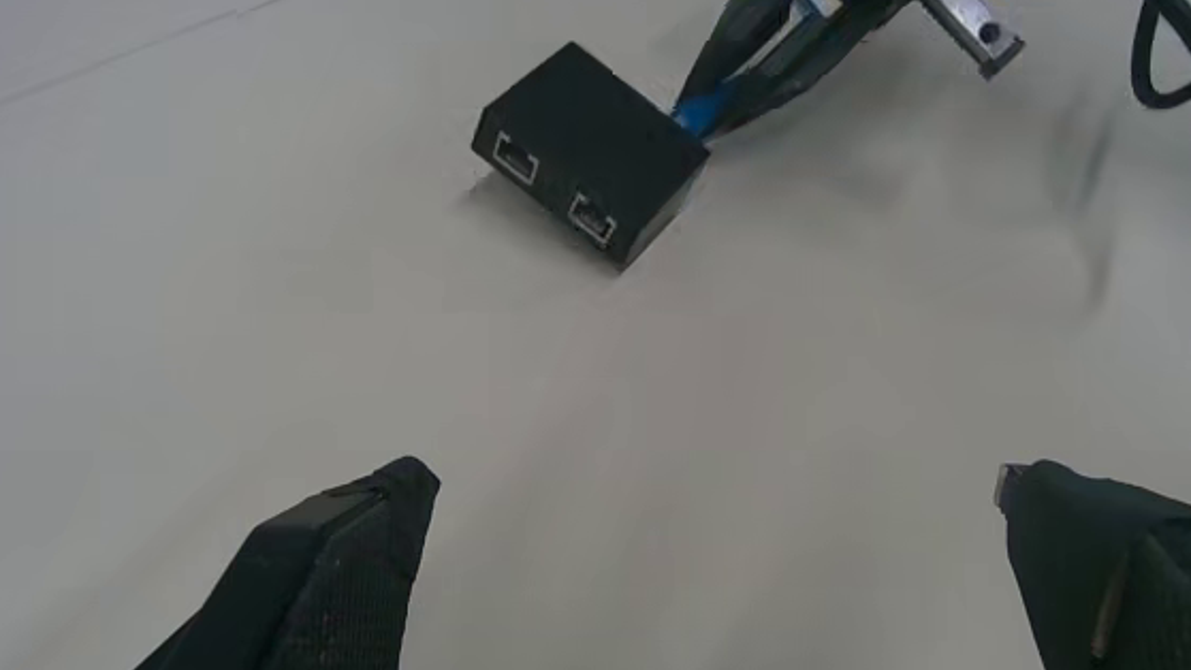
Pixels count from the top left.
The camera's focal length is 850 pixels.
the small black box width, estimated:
5.9 centimetres.
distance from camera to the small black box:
24.0 centimetres.
